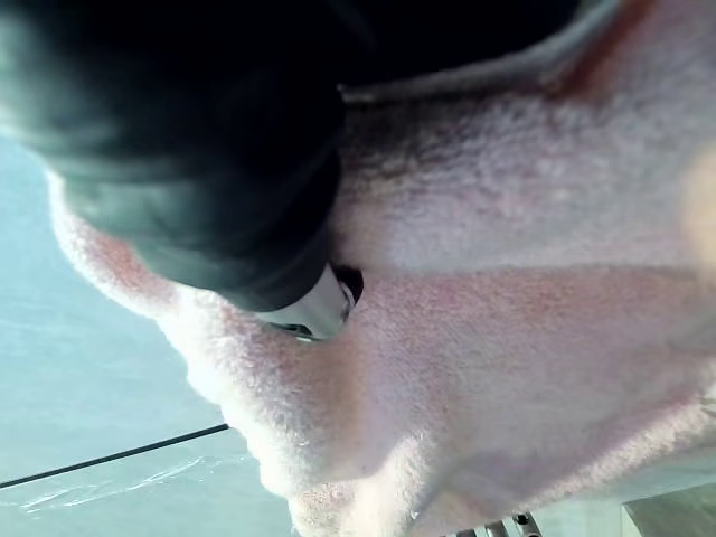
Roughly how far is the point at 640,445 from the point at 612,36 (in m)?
0.191

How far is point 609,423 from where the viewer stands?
169 millimetres

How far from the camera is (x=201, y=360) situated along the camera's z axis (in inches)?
4.39

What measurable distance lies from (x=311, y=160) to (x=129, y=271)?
7.4 centimetres

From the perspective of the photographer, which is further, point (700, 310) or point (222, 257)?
point (700, 310)

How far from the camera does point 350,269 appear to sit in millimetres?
117

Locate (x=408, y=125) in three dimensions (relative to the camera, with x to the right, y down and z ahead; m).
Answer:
(0.017, -0.044, 0.096)

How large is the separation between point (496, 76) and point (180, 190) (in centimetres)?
8.5

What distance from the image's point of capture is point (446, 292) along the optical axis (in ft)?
0.411

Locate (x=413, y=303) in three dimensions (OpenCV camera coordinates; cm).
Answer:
(2.4, 0.8, 12.5)

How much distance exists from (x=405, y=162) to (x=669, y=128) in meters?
0.075

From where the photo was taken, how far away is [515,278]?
0.416 ft

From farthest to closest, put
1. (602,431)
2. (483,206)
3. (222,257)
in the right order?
(602,431) > (483,206) > (222,257)

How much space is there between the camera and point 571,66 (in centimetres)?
8.8

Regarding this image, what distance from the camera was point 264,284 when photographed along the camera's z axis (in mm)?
88

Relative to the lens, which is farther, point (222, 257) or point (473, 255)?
point (473, 255)

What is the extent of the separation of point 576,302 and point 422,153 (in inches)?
3.35

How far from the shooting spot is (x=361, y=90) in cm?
9.2

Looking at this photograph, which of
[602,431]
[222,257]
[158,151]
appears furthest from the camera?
[602,431]

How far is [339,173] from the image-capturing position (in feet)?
0.303

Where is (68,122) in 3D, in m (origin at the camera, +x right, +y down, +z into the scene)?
(-0.040, -0.023, 0.048)

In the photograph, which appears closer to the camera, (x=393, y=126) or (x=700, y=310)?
(x=393, y=126)

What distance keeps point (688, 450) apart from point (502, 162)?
8.57 inches
